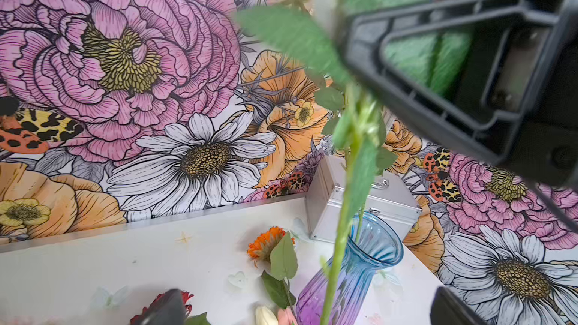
1. Q: lateral offset of the vase from the end effector's fingertips.
Right by 78 mm.
2. Say whether the arm needs to shift left or right to align with the orange flower near (267, 240).
Left.
3. Camera-to-vase range?
Approximately 346 mm.
